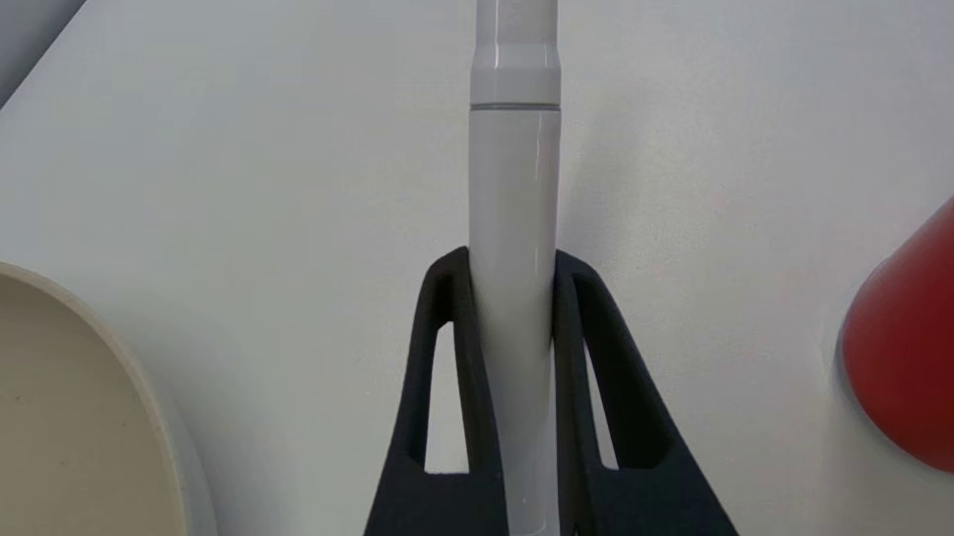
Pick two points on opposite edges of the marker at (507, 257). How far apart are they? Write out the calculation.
Physical size ≈ 1.5 cm
Edge pixels: (470, 257), (554, 257)
Apparent size = 554 − 470 = 84 px
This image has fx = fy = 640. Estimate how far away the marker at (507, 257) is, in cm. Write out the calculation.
Depth = focal length × physical size / apparent size = 640 × 1.5 / 84 = 11.4 cm
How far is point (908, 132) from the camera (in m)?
0.178
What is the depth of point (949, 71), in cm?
18.3
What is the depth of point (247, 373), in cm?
19.2
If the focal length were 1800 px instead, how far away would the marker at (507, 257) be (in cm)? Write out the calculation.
Depth = focal length × physical size / apparent size = 1800 × 1.5 / 84 = 32.1 cm
